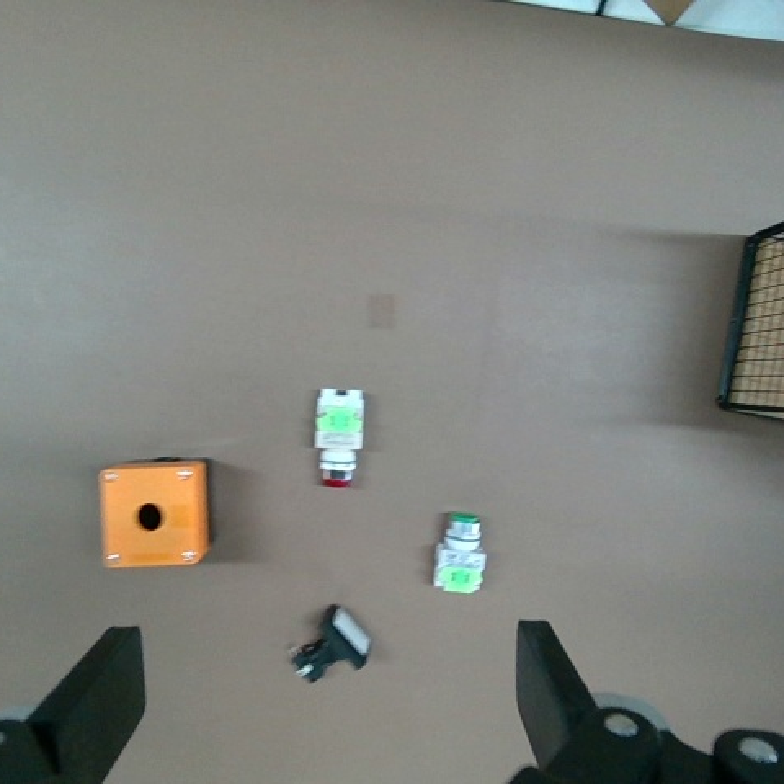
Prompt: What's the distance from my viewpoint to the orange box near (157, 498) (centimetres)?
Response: Its depth is about 48.8 cm.

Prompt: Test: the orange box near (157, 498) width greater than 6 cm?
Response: Yes

